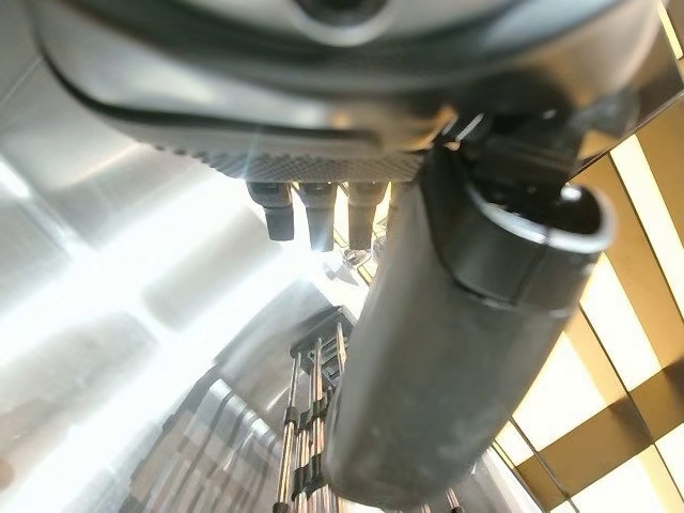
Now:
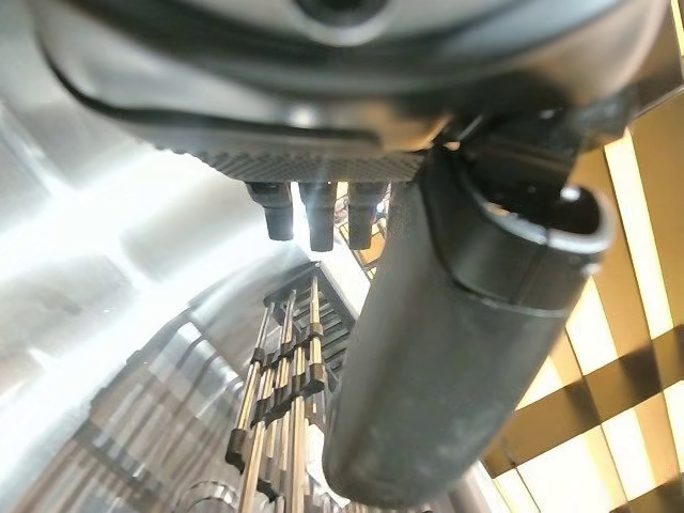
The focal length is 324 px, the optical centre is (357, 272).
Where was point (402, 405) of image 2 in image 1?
on the gripper
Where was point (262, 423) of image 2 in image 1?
[303, 495]
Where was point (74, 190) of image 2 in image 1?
[95, 251]
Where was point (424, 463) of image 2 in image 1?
on the gripper
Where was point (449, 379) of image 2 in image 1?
on the gripper
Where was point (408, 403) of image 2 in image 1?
on the gripper
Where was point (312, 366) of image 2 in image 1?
hidden
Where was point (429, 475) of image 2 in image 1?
on the gripper
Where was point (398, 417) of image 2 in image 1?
on the gripper
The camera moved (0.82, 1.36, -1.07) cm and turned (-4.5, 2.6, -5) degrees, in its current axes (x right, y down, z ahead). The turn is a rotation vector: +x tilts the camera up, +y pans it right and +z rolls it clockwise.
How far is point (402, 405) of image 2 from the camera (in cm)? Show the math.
Same point in image 1: it moves with the camera, so can't triangulate
Estimated depth ~ 6.5 cm
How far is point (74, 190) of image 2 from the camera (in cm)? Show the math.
Same point in image 1: (95, 251)
Lens distortion: small
Without the rotation = (95, 251) rotated by (4.5, -2.6, 5) degrees = (71, 199)
Parallax in y = 199 - 190 = 9 px, too small to triangulate
Estimated depth ~ 39.6 cm
